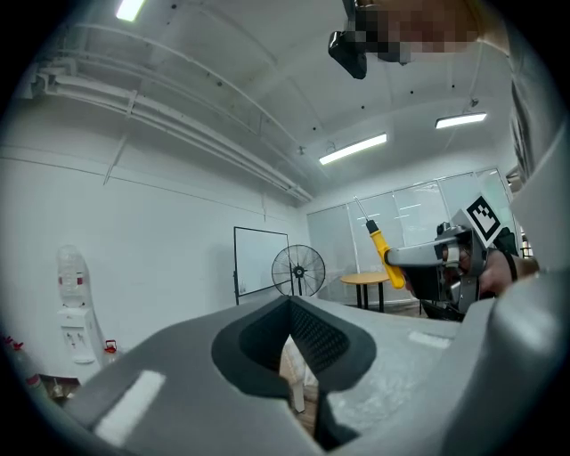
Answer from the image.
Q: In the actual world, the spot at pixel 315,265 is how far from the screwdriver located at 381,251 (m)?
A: The distance is about 1.80 metres.
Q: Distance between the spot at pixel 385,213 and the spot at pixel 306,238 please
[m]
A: 1.76 metres
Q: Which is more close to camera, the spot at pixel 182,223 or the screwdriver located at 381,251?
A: The screwdriver located at 381,251 is in front.
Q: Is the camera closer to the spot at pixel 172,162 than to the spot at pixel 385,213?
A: Yes
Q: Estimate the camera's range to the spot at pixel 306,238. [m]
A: About 3.14 metres from the camera.
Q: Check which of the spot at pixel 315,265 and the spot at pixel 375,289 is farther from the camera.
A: The spot at pixel 375,289, it's more distant.
